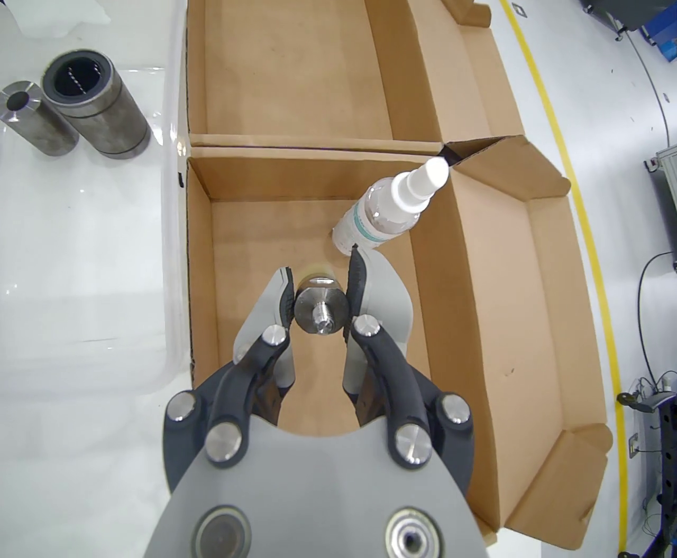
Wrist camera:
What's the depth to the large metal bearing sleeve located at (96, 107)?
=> 6.6 inches
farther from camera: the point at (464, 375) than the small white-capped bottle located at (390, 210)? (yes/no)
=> yes
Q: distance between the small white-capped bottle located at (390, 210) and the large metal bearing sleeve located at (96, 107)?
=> 8.6 inches
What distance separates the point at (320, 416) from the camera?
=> 9.2 inches
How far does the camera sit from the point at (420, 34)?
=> 9.6 inches
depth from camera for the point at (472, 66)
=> 15.2 inches
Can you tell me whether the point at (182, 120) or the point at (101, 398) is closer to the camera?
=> the point at (182, 120)
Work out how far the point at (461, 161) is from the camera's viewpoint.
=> 8.6 inches
